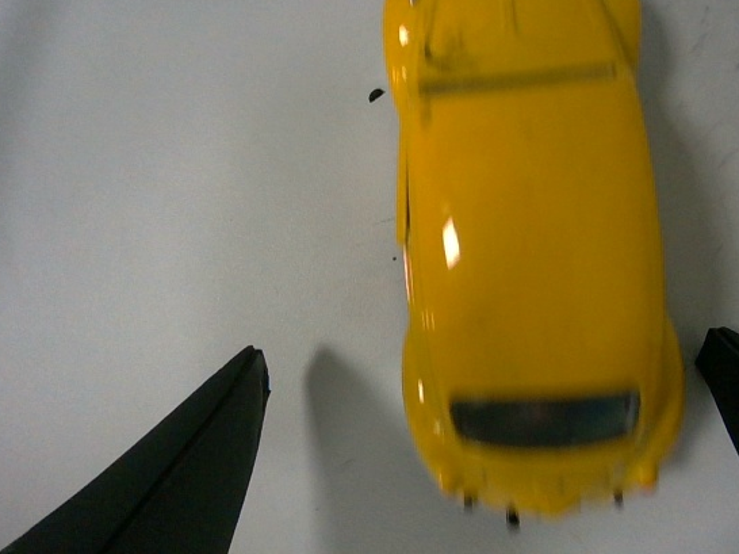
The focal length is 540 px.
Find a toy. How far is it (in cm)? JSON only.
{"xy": [543, 367], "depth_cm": 7.6}
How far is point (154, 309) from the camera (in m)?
0.114
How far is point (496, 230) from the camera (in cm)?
7.8
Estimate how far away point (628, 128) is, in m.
0.082
